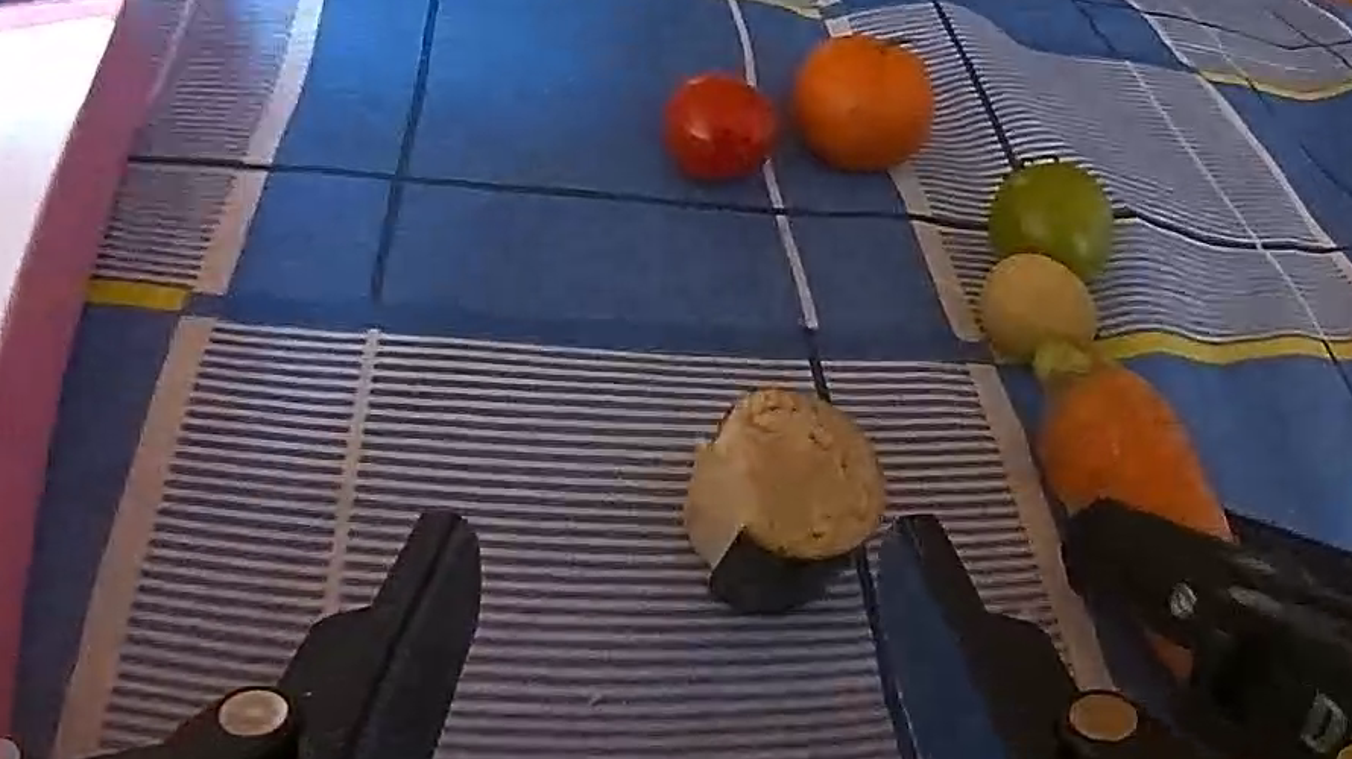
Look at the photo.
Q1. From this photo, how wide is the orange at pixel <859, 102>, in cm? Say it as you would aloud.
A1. Four centimetres.

